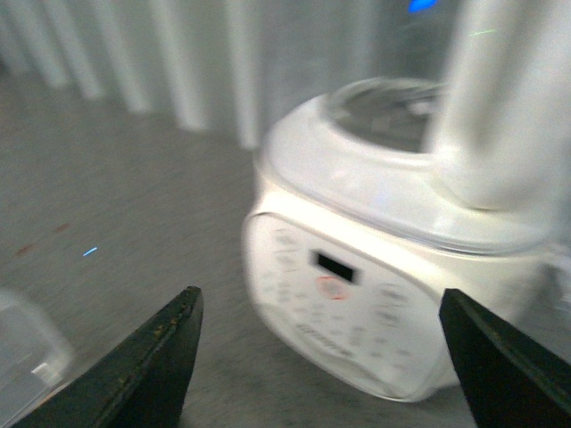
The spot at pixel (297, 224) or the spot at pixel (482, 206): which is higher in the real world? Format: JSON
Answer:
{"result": "spot at pixel (482, 206)"}
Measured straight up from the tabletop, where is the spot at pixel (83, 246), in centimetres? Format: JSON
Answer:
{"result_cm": 0.0}
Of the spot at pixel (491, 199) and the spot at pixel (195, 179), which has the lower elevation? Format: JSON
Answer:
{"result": "spot at pixel (195, 179)"}
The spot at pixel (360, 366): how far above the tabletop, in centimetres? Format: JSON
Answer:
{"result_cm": 3.2}
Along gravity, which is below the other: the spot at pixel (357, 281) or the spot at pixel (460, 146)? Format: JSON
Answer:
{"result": "spot at pixel (357, 281)"}
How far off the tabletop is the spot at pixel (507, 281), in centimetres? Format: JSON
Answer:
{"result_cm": 15.1}
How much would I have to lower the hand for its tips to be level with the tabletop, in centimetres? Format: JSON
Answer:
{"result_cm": 20.2}
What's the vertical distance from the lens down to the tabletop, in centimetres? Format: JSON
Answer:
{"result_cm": 28.5}
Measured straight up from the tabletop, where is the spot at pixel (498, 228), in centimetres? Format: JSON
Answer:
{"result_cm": 17.2}
